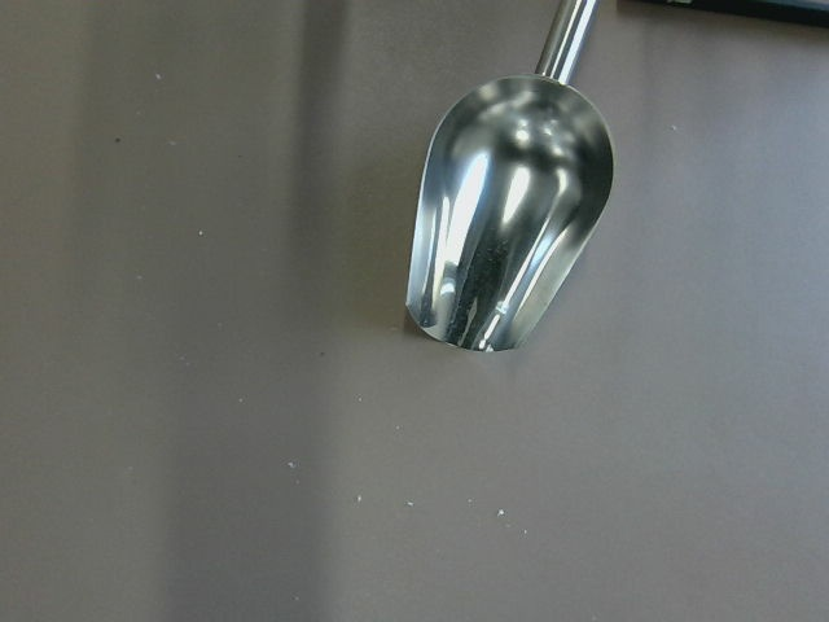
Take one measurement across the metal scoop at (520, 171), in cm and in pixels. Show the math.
True span ≈ 9.4 cm
Edges: (431, 149), (608, 193)
Span in the image = √((608 − 431)² + (193 − 149)²) = 182 px
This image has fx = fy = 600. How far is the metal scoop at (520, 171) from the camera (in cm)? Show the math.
Distance from the camera = focal length × true span / span in the image = 600 × 9.4 / 182 = 31.0 cm
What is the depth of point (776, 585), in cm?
34.5
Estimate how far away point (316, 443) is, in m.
0.338
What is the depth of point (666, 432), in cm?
34.5
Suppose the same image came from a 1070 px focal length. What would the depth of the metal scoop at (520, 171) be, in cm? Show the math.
Distance from the camera = focal length × true span / span in the image = 1070 × 9.4 / 182 = 55.3 cm
